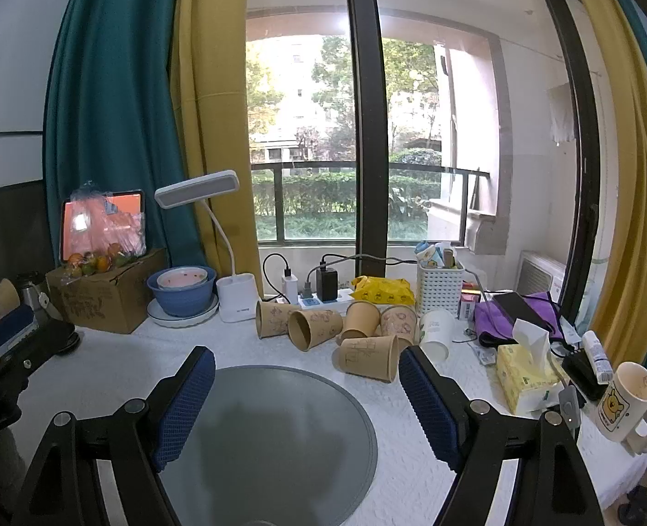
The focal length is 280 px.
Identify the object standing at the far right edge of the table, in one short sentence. It is a white mug with a cartoon animal printed on it.
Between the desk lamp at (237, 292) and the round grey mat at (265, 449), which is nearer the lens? round grey mat
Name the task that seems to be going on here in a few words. Tidying up paper cups
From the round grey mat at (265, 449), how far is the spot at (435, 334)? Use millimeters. 306
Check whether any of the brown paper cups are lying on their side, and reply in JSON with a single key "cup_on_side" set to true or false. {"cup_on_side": true}
